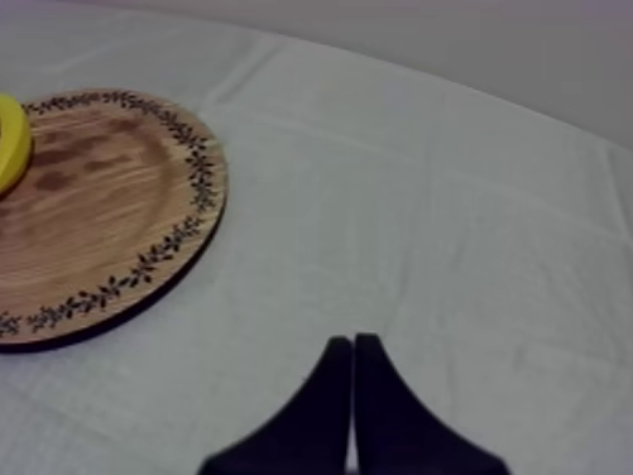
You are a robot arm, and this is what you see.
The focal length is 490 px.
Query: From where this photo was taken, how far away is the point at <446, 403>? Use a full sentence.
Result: The camera sees the point at <446, 403> at a depth of 29 cm.
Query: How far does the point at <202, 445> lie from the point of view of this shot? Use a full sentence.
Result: The distance from the camera to the point at <202, 445> is 25 cm.
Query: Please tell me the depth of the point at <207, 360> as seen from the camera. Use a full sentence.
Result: The camera sees the point at <207, 360> at a depth of 29 cm.
